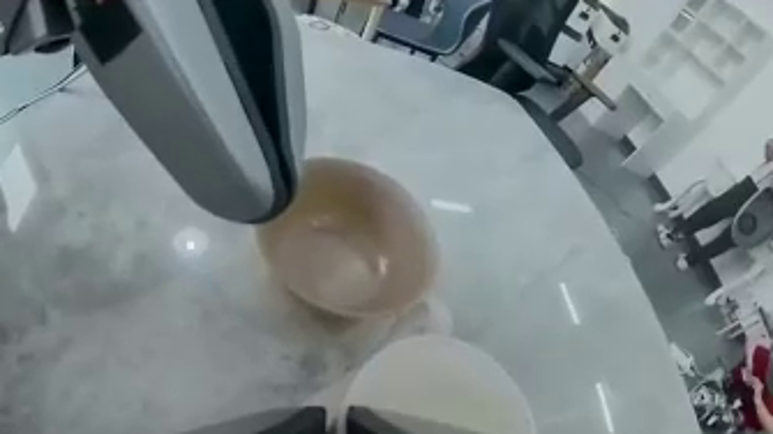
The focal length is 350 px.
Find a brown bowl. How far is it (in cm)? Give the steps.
Position in the image: (354, 245)
Opposite edges: (311, 304), (397, 184)
Size in the image = sqrt((397 - 311)**2 + (304 - 184)**2) = 148 px
True size ~ 10.2 cm
Distance from the camera = focal length * true size / size in the image = 350 * 10.2 / 148 = 24.1 cm
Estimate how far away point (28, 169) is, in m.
0.205
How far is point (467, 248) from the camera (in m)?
0.299
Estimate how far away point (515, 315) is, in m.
0.271
